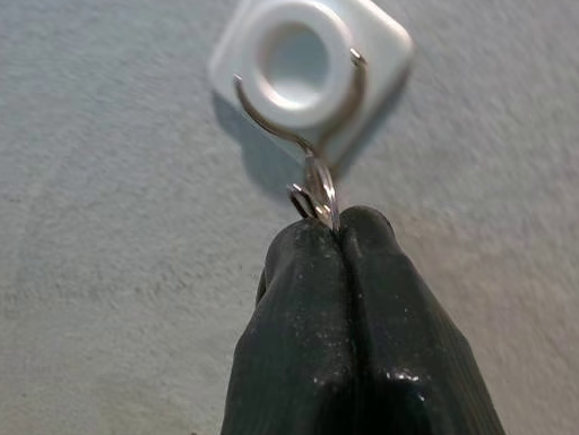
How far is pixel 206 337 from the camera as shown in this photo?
0.168 meters

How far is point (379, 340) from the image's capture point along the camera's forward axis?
0.060 m

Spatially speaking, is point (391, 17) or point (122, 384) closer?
point (391, 17)

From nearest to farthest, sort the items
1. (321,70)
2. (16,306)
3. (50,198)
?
1. (321,70)
2. (50,198)
3. (16,306)

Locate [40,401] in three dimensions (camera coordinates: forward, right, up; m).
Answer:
(0.218, -0.115, -0.085)

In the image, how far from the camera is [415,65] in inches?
4.03

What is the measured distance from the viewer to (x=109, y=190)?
158 millimetres

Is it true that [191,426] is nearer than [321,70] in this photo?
No

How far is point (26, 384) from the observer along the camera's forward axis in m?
0.217

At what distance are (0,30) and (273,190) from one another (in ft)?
0.335

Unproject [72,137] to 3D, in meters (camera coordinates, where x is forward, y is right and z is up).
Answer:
(0.155, -0.071, 0.026)

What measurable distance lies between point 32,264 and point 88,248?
1.26 inches

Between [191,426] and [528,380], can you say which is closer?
[528,380]

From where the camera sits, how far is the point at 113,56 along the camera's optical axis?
5.37 inches

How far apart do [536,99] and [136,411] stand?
189 mm

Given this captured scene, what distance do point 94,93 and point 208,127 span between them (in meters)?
0.041

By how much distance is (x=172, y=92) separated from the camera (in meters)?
0.132

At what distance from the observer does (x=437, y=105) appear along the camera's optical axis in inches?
4.10

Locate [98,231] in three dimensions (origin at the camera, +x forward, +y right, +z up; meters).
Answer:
(0.167, -0.068, -0.005)

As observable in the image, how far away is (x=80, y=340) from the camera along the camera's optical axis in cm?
19.5

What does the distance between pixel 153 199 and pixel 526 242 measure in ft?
0.363

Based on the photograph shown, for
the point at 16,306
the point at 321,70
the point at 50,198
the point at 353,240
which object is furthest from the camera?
the point at 16,306

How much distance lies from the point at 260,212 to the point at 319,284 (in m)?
0.069
